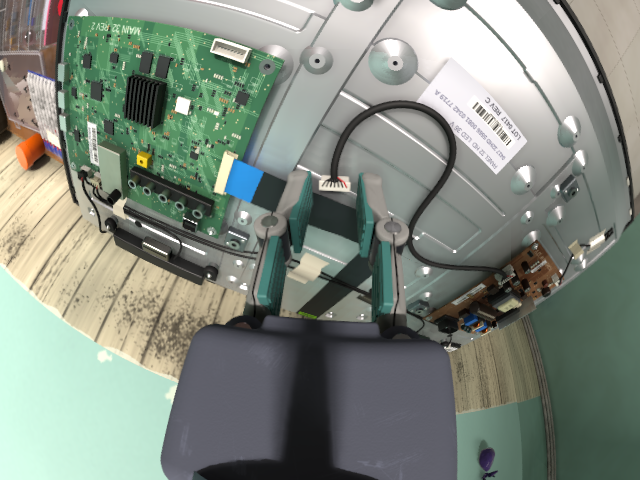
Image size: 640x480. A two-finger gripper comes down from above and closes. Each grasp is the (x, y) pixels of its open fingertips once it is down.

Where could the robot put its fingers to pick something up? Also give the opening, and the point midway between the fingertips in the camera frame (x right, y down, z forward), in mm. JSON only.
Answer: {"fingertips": [[169, 207], [171, 172]], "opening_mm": 37, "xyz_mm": [-115, -38, 161]}

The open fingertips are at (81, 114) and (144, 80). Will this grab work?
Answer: No

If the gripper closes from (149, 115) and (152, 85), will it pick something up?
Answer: No

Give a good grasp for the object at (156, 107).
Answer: [[121, 91], [175, 110]]

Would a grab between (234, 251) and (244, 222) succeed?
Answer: Yes

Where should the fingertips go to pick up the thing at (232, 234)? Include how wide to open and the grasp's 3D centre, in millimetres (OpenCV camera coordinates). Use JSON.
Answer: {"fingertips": [[231, 257], [244, 212]], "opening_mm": 63, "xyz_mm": [-72, -2, 204]}

